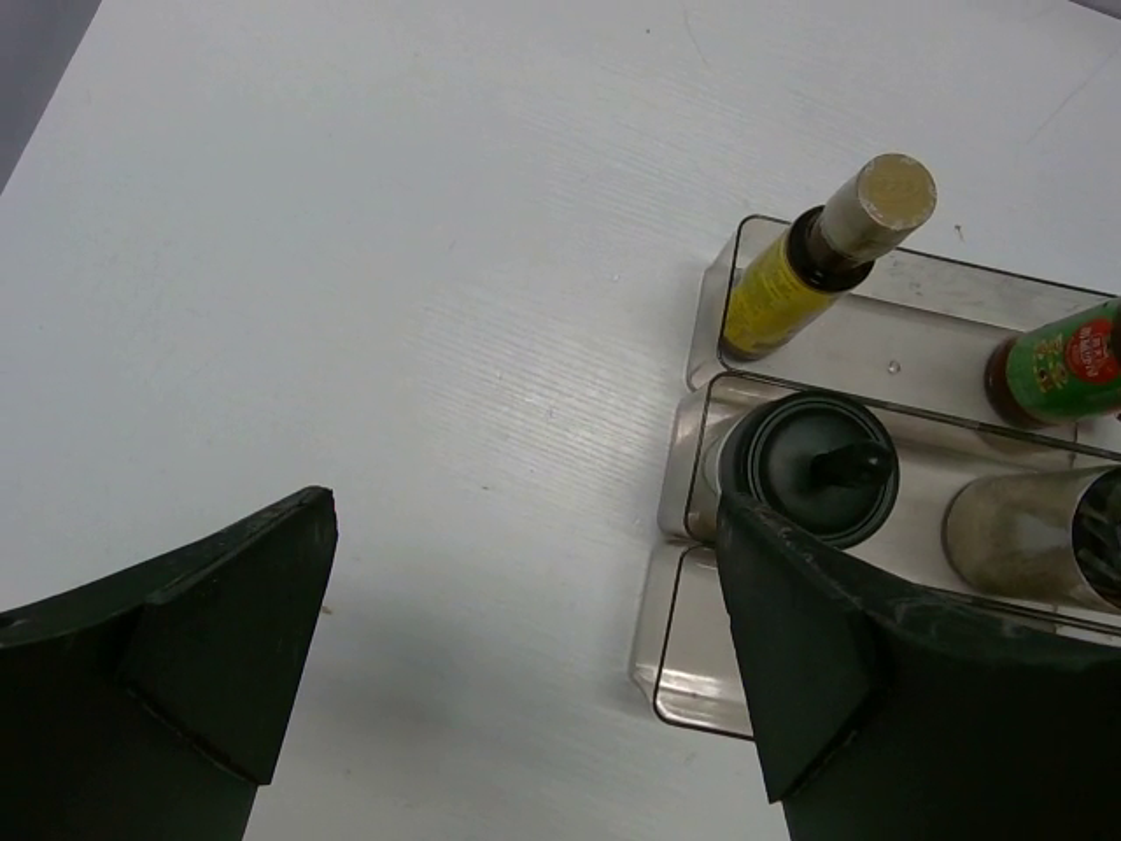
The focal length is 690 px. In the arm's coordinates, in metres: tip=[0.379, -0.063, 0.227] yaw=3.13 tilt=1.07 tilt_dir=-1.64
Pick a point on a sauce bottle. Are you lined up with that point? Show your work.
Sauce bottle: at (827, 253)
Spot straight below the gripper: (501, 532)
Offset right in the image ≈ 0.119 m
Offset up in the image ≈ 0.100 m
Image right, in the arm's axes = (cos(yaw), sin(yaw)) = (cos(3.13), sin(3.13)) = (-1.000, 0.012)
Image up, in the arm's axes = (-sin(yaw), cos(yaw)) = (-0.012, -1.000)
Move = offset right * image right + offset up * image up = 0.119 * (-1.000, 0.012) + 0.100 * (-0.012, -1.000) = (-0.120, -0.099) m
Target = tip + move = (0.379, -0.063) + (-0.120, -0.099) = (0.259, -0.162) m
Distance to move = sqrt((-0.120)^2 + (-0.099)^2) = 0.156 m
Lined up (within 0.02 m)? 0.156 >= 0.02, so no
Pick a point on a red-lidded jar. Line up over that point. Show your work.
Red-lidded jar: at (1053, 375)
Spot straight below the gripper: (501, 532)
Offset right in the image ≈ 0.266 m
Offset up in the image ≈ 0.073 m
Image right, in the arm's axes = (cos(yaw), sin(yaw)) = (cos(3.13), sin(3.13)) = (-1.000, 0.012)
Image up, in the arm's axes = (-sin(yaw), cos(yaw)) = (-0.012, -1.000)
Move = offset right * image right + offset up * image up = 0.266 * (-1.000, 0.012) + 0.073 * (-0.012, -1.000) = (-0.267, -0.070) m
Target = tip + move = (0.379, -0.063) + (-0.267, -0.070) = (0.112, -0.133) m
Distance to move = sqrt((-0.267)^2 + (-0.070)^2) = 0.276 m
Already lined up (within 0.02 m)? 0.276 >= 0.02, so no
